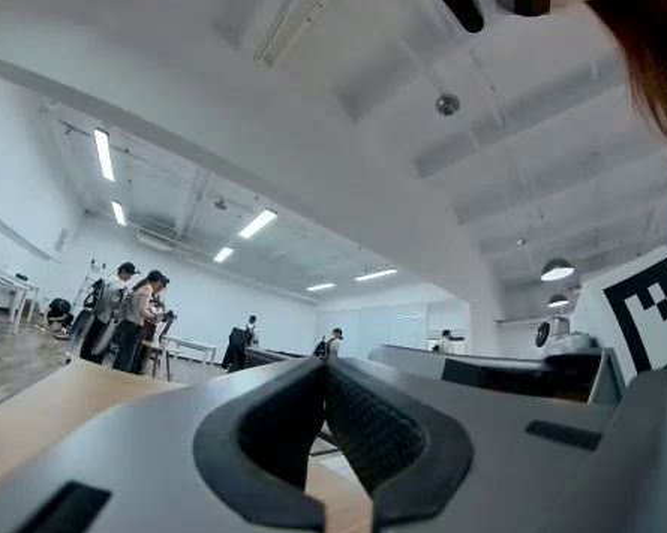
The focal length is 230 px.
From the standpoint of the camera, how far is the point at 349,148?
7.824 feet

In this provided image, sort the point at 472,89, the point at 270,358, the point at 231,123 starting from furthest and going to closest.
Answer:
the point at 472,89, the point at 231,123, the point at 270,358

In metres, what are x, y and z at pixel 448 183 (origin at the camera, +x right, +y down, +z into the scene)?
(2.098, -1.474, 3.693)

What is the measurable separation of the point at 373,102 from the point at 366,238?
162.8cm

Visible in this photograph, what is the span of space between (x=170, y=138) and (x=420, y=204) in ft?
10.68

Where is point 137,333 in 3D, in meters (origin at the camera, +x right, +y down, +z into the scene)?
(-2.199, 0.800, 2.035)

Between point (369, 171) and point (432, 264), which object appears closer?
point (369, 171)

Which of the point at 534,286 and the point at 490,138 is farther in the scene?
the point at 534,286

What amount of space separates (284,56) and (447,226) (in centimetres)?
368.4

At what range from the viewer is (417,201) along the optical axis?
10.714ft

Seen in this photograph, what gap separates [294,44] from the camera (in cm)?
166.9

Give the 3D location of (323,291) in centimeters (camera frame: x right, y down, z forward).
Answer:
(-31.2, 74.2, 674.6)

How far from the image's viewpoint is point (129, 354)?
6.275 feet

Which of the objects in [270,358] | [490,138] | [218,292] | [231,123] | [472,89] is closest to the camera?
[270,358]

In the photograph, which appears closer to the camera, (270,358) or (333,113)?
(270,358)

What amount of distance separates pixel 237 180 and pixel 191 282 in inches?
203.68

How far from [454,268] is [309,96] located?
3.60 m

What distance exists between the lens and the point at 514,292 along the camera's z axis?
6690 mm

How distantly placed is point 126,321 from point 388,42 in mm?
4097

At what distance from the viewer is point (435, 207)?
3.69 meters

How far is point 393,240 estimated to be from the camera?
265.9 centimetres

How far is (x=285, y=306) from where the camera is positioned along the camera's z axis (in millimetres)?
6584

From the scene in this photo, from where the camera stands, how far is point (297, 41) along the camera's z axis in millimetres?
1640
